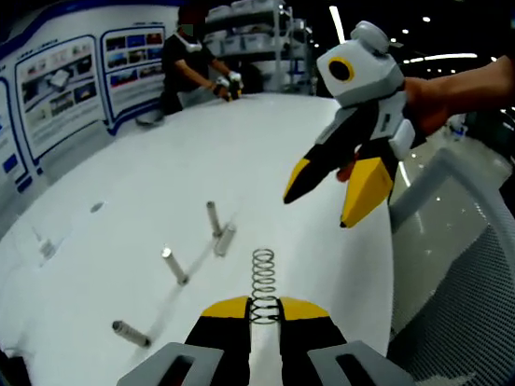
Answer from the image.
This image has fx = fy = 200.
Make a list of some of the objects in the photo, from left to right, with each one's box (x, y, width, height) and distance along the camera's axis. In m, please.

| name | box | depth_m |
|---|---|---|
| silver metal cylinder | [112, 321, 39, 26] | 0.122 |
| silver metal cylinder | [161, 247, 27, 38] | 0.188 |
| plastic storage bin | [204, 39, 19, 17] | 1.935 |
| silver metal cylinder | [206, 201, 17, 37] | 0.278 |
| silver metal cylinder | [214, 224, 22, 32] | 0.262 |
| plastic storage bin | [222, 35, 22, 20] | 1.876 |
| plastic storage bin | [244, 33, 28, 19] | 1.757 |
| plastic storage bin | [291, 39, 15, 20] | 2.432 |

